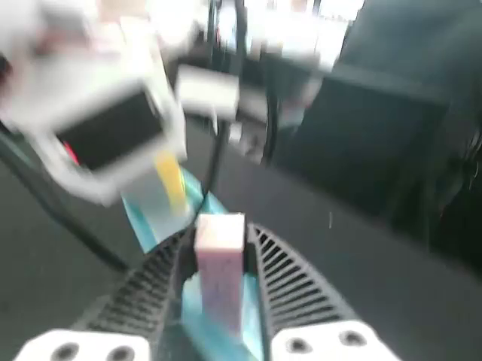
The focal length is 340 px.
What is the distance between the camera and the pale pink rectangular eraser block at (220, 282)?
5.1 in.

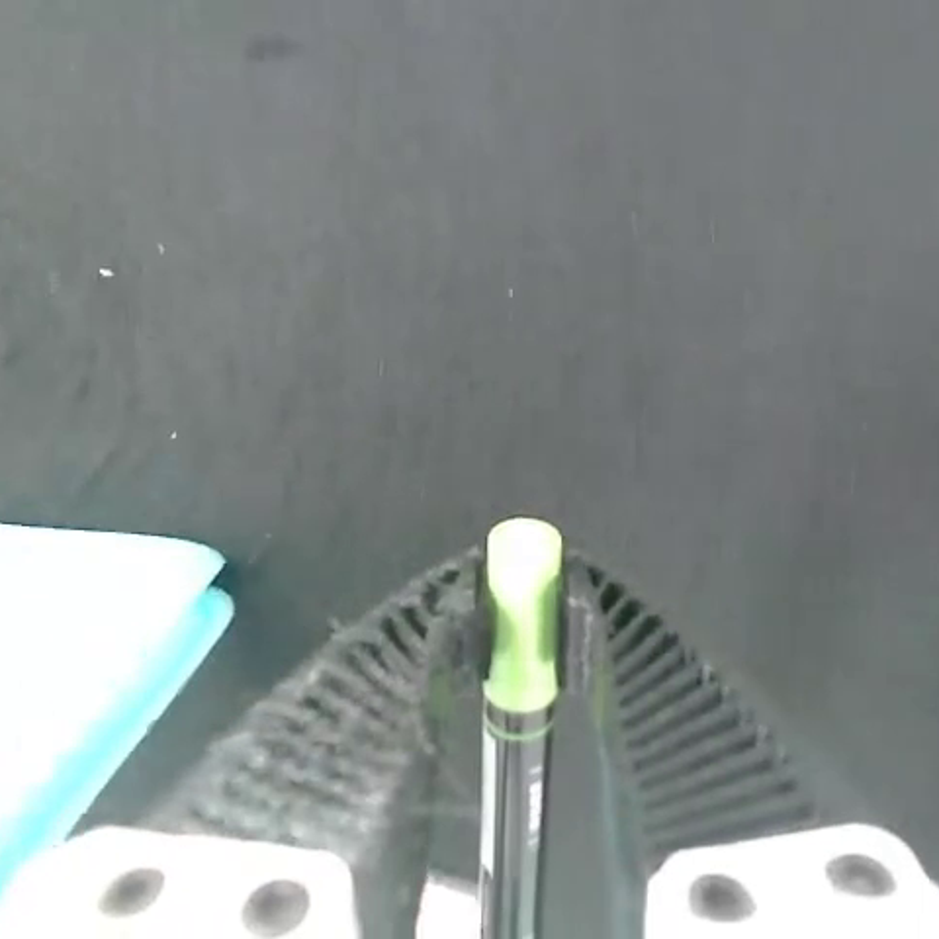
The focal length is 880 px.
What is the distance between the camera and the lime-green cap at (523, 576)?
4.9 in.

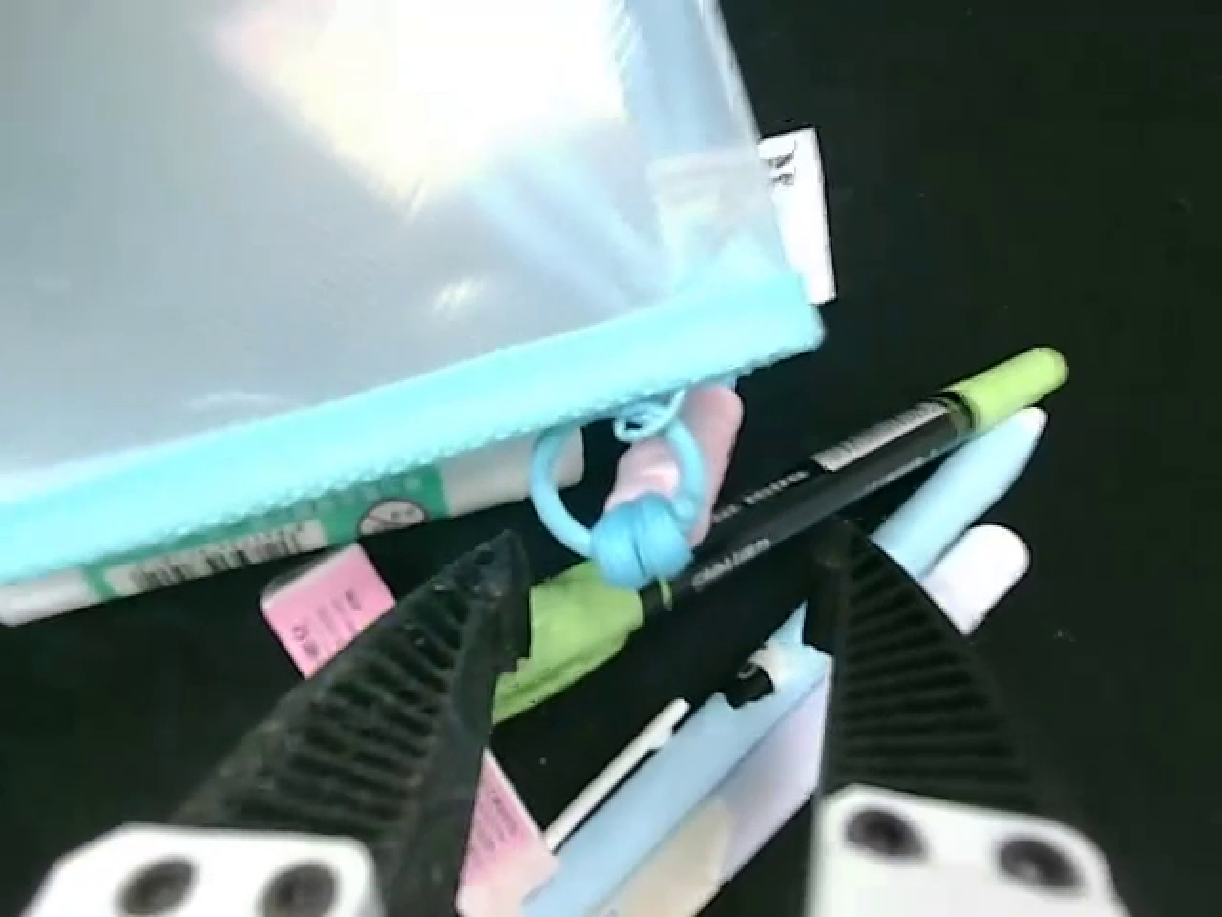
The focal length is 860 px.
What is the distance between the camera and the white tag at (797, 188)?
6.4 in.

